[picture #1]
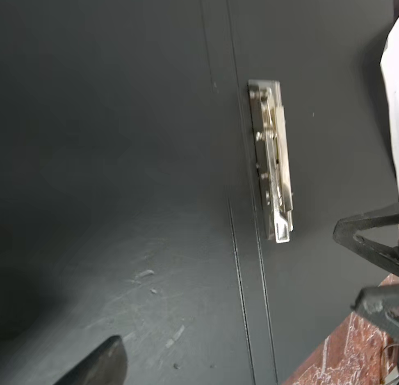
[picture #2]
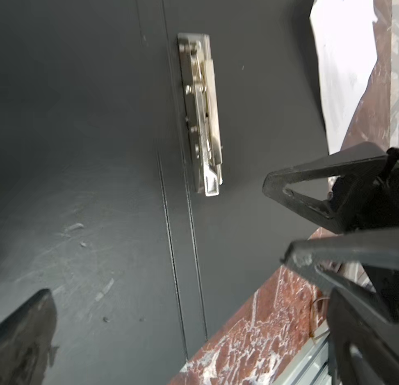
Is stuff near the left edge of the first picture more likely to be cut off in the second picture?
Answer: yes
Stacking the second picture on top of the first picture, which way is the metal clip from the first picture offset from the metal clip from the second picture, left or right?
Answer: right
